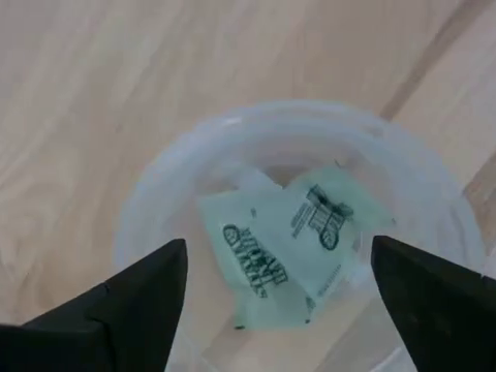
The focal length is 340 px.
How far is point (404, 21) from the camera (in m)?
0.137
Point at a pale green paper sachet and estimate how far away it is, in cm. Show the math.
Position in the image: (275, 305)
Edges: (238, 191), (277, 326)
Apparent size = √((277 - 238)² + (326 - 191)²) = 141 px
Actual size ≈ 5.9 cm
Depth = focal length · actual size / apparent size = 340 · 5.9 / 141 = 14.2 cm
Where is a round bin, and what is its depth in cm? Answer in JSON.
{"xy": [281, 137], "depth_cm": 14.7}
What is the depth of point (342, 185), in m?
0.134
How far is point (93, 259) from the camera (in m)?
0.162
